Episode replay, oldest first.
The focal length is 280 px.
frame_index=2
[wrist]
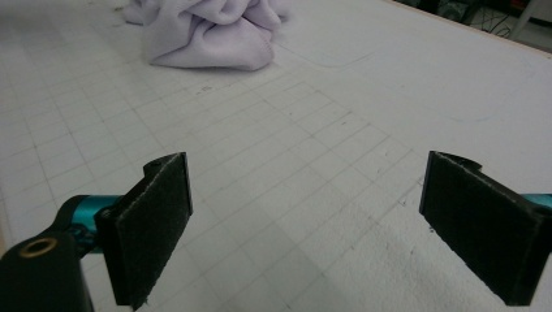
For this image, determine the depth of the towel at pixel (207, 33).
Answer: 27 cm
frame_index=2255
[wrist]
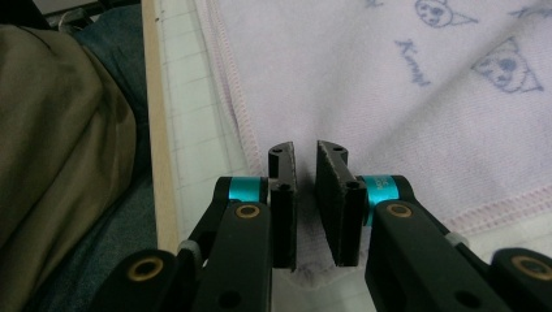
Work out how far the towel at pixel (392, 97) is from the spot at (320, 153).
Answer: 6 cm
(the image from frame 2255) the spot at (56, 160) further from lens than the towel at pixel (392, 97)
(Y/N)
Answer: Y
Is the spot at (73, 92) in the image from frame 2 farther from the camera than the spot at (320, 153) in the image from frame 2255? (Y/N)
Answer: Y
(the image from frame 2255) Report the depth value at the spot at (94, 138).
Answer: 23 cm
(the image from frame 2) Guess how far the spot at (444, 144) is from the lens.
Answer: 21 cm
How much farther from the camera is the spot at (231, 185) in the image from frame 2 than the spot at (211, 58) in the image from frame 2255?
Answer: 3 cm
